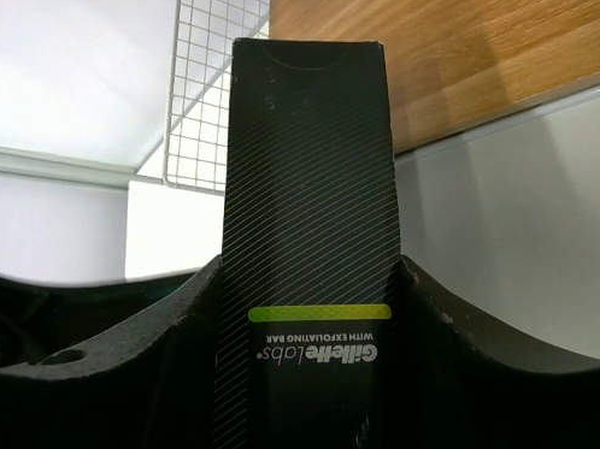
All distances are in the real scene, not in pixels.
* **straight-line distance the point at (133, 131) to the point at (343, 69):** 20 inches
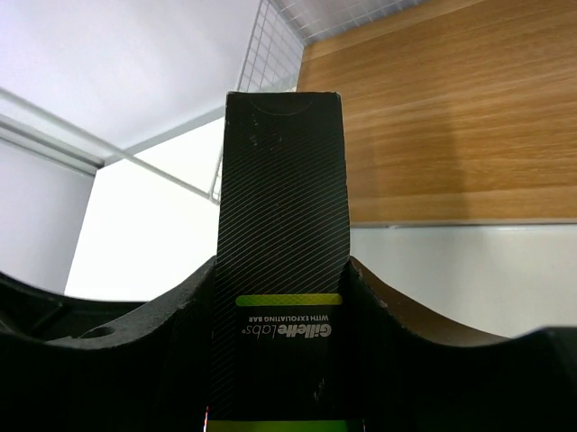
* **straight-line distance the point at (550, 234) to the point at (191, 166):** 14 inches
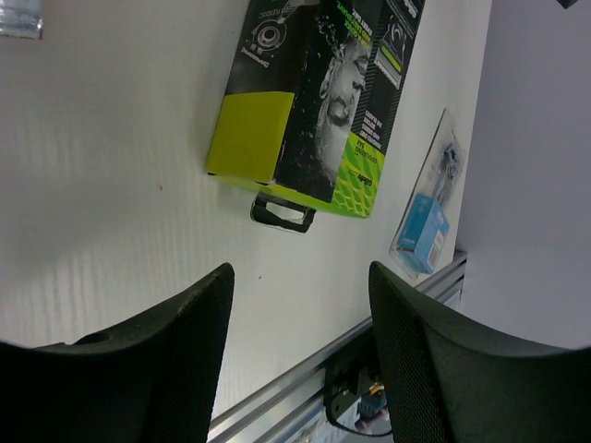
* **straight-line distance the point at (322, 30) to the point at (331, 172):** 3 inches
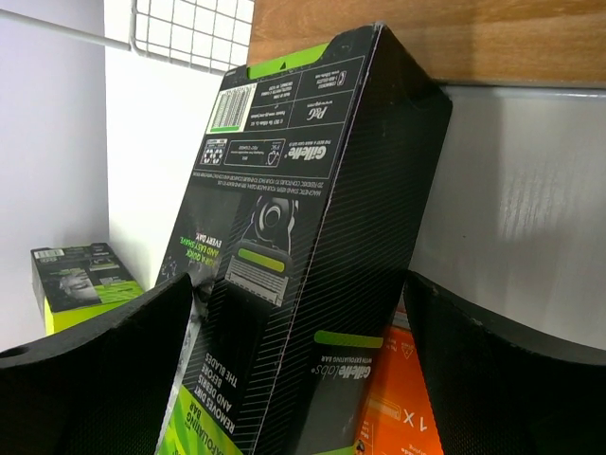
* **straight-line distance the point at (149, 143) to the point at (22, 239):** 11 inches
